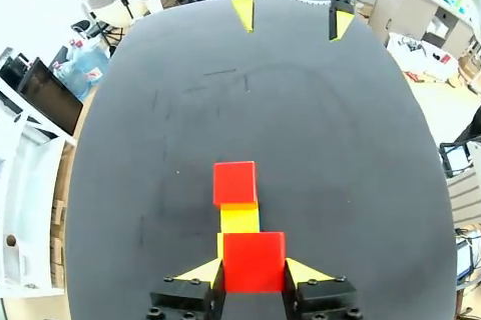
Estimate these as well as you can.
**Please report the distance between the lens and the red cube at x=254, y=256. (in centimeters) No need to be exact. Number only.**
10

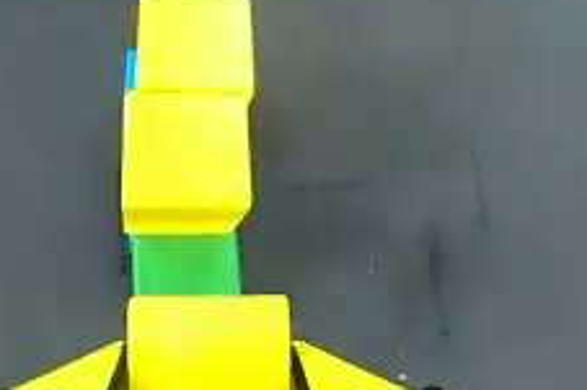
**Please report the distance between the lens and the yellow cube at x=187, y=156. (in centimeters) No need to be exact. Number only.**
13

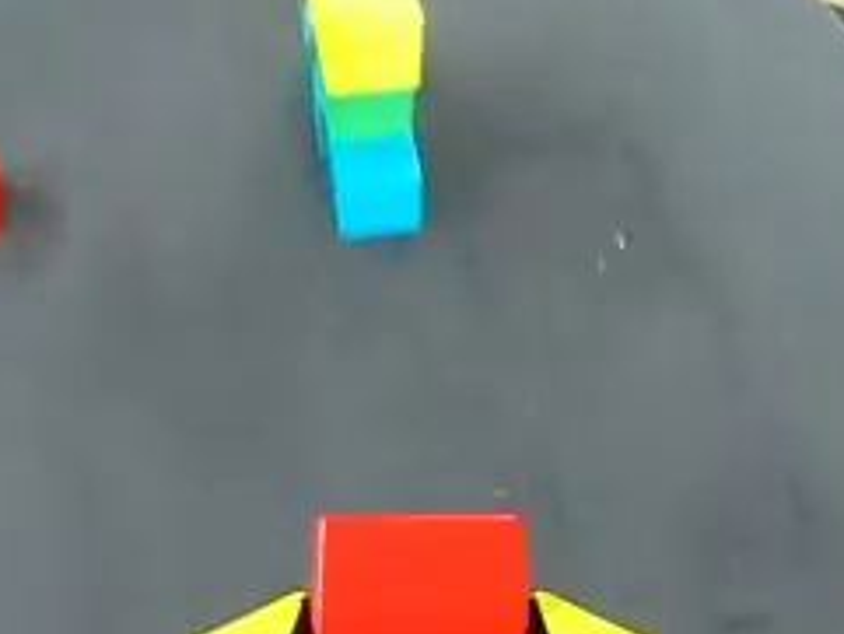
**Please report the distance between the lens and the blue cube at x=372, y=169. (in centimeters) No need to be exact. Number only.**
25

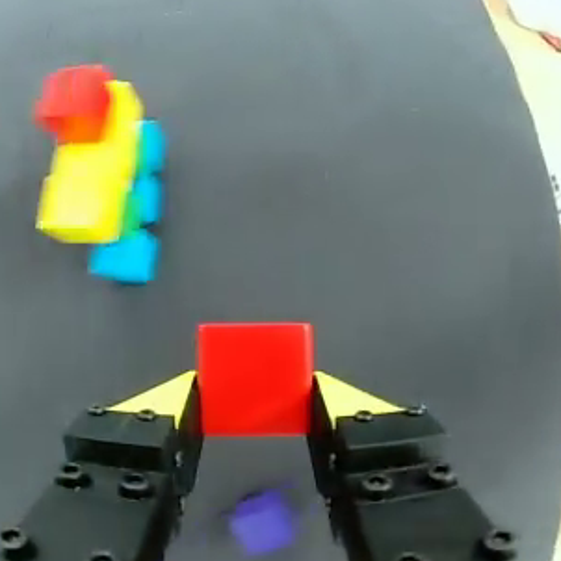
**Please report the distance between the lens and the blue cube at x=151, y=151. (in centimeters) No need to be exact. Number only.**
27

